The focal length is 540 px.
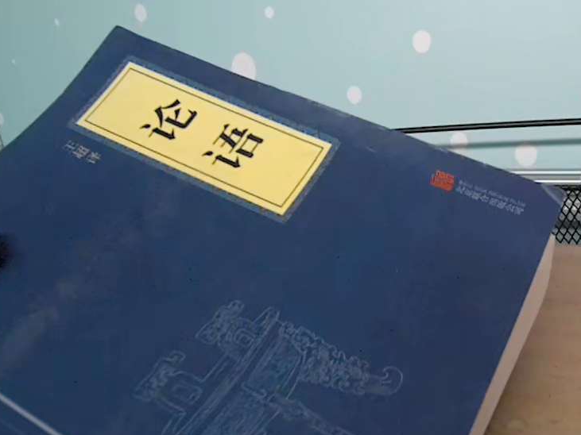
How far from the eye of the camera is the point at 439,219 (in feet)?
0.513

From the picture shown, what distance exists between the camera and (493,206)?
0.508 ft

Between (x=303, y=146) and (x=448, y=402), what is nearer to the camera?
(x=448, y=402)

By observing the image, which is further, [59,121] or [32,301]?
[59,121]

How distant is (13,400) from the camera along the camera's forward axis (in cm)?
15.2

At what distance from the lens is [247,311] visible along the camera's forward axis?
0.501 ft

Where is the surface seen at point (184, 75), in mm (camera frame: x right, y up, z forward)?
(-36, 49, 212)

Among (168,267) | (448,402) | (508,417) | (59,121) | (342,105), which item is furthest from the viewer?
(342,105)

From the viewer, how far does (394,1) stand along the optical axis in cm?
42.5

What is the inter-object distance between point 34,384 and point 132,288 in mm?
31

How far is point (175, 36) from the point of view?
0.568m

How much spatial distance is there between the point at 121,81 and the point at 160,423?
12.5 centimetres

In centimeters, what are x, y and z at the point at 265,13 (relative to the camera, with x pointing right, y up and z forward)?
(-1.6, 17.1, 50.0)

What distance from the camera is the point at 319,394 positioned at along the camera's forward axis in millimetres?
134

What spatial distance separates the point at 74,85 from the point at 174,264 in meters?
0.091

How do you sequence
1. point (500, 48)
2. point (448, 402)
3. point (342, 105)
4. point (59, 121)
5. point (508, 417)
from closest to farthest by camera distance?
point (448, 402)
point (508, 417)
point (59, 121)
point (500, 48)
point (342, 105)

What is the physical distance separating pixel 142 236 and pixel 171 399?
2.05 inches

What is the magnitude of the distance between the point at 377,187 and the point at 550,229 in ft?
0.181

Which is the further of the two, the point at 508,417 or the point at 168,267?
the point at 168,267

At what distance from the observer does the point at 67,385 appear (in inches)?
5.98

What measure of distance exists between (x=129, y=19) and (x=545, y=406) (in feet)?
1.828

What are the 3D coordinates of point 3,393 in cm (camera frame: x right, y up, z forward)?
(-6.8, -4.2, 15.4)

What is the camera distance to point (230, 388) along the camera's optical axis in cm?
14.0
